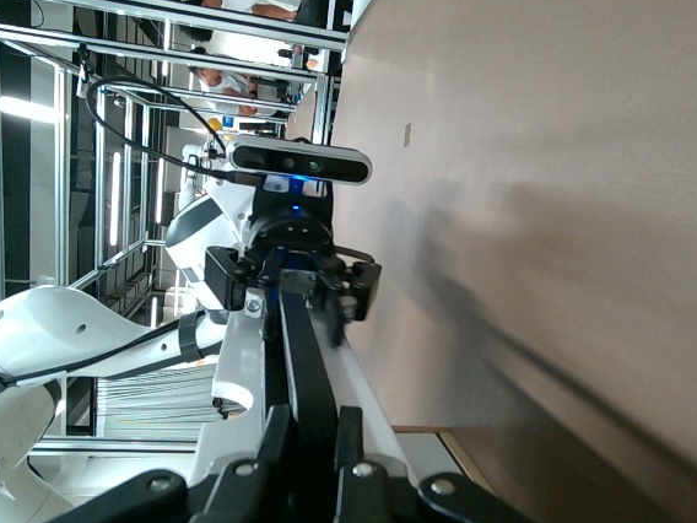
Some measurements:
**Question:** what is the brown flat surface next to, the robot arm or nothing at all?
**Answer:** the brown surface is next to the robot arm.

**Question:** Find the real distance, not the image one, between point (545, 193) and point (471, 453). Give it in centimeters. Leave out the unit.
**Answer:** 21.5

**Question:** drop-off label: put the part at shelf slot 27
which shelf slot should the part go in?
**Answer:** the part should go in shelf slot 27.

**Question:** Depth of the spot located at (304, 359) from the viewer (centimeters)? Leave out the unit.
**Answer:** 17.7

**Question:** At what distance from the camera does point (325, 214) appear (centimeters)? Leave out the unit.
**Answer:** 32.3

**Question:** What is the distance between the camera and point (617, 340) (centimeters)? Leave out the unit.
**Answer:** 24.1

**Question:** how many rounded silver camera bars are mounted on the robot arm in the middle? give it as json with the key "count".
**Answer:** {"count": 1}

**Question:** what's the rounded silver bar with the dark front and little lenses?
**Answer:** it's a camera mounted on a robot arm.

